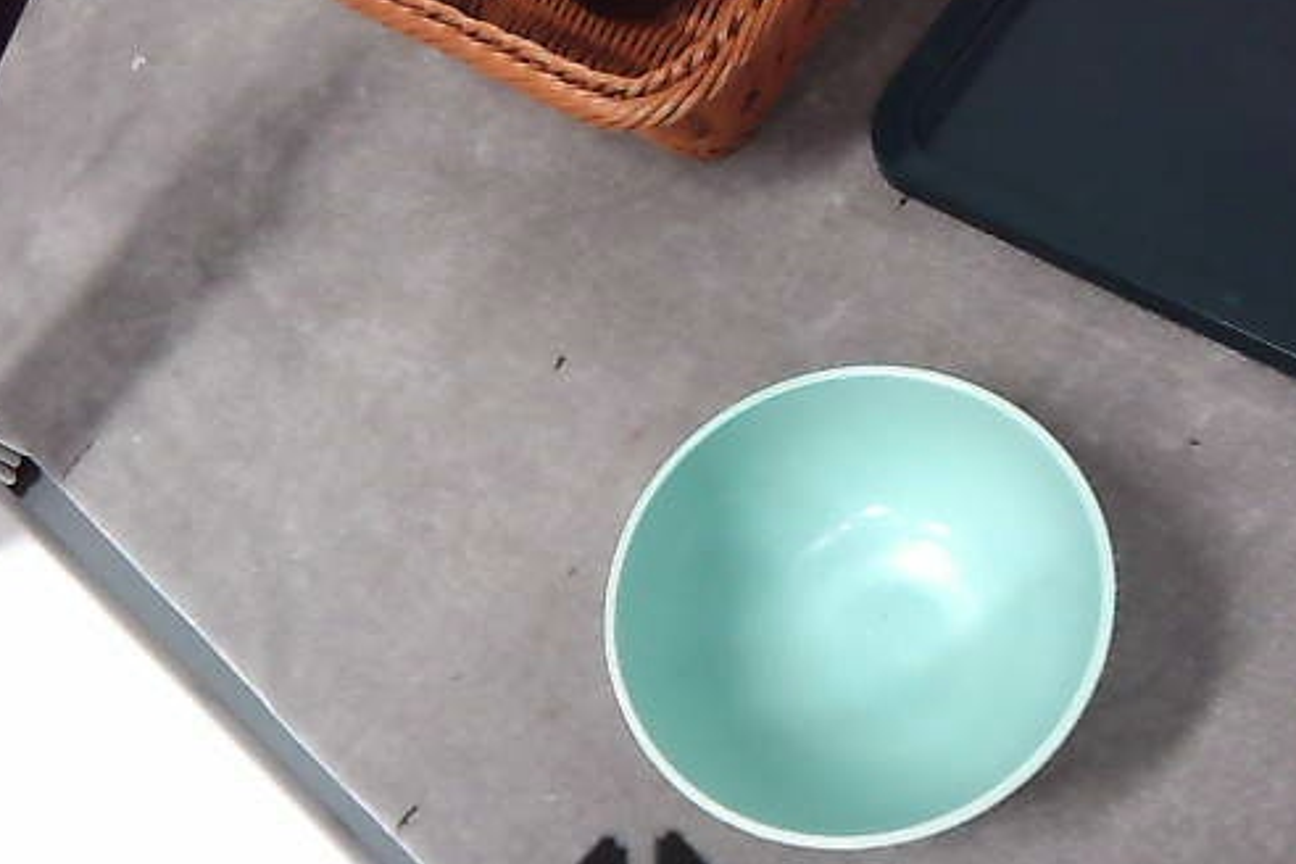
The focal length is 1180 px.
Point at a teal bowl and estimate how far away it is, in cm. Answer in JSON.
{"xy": [857, 604], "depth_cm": 33.4}
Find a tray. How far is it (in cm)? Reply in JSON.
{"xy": [1223, 148], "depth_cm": 33.5}
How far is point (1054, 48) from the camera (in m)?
0.367
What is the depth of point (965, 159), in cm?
36.6
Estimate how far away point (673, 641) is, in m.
0.320
